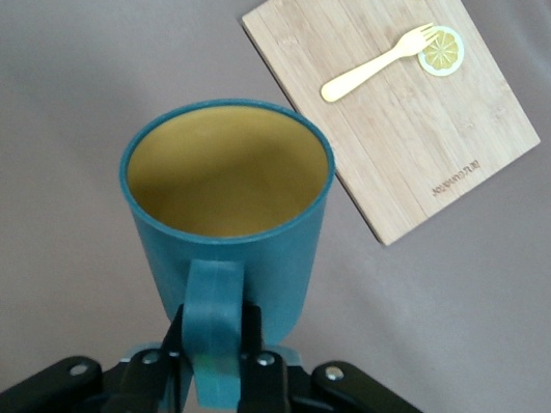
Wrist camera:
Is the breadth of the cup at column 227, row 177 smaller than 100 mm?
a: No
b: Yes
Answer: b
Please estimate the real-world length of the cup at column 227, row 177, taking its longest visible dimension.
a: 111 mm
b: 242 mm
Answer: a
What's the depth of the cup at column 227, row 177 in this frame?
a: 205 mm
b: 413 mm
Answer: a
